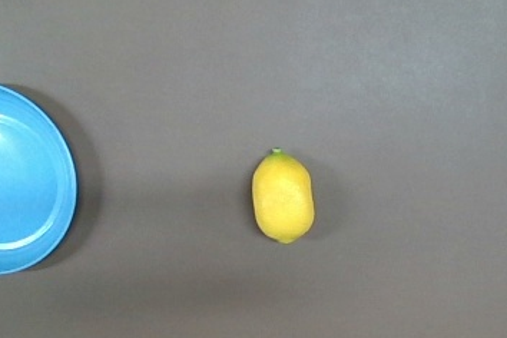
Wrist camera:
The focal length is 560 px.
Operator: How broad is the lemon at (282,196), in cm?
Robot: 6.0 cm.
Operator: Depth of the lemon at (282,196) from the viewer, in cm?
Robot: 52.5 cm.
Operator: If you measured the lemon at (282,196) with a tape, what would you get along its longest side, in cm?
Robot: 9.5 cm.
